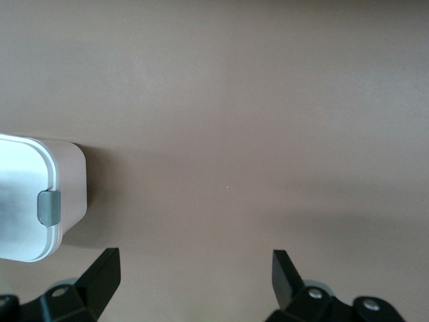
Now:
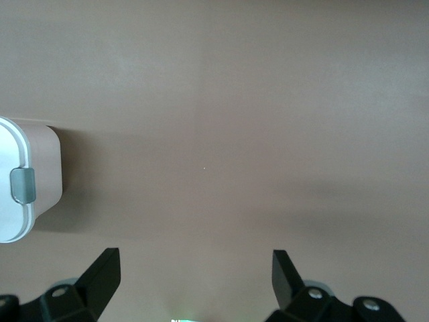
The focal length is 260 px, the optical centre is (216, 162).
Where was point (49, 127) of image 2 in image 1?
[76, 144]
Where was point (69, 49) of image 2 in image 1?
[96, 68]
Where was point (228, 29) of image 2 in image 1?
[255, 46]
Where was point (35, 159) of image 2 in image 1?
[62, 181]
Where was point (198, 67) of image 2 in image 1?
[223, 85]
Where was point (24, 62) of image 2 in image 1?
[53, 81]
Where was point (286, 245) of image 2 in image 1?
[312, 268]
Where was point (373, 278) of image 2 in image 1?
[408, 307]
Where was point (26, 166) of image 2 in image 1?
[53, 188]
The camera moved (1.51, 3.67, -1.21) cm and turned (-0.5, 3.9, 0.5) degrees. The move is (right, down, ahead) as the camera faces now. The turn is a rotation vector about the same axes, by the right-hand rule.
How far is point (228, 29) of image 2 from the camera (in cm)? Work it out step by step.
Match in image 1: (255, 46)
Lens distortion: small
Corrected for the turn = (255, 46) rotated by (0.5, -3.9, -0.5) degrees = (236, 44)
Parallax in y = 44 - 29 = 15 px
Pixels from centre = 44 - 162 = -118 px
Depth = (focal length * move down - pixels from centre * move ahead) / parallax = (260 * 3.67 - (-118) * (-1.21)) / 15 = (954.2 - 142.78) / 15 = 811.42 / 15 = 54.1 cm
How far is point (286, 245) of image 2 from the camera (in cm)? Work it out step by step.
Match in image 1: (312, 268)
Lens distortion: small
Corrected for the turn = (312, 268) rotated by (0.5, -3.9, -0.5) degrees = (293, 262)
Parallax in y = 262 - 245 = 17 px
Pixels from centre = 262 - 162 = 100 px
Depth = (focal length * move down - pixels from centre * move ahead) / parallax = (260 * 3.67 - 100 * (-1.21)) / 17 = (954.2 - (-121)) / 17 = 1075.2 / 17 = 63.2 cm
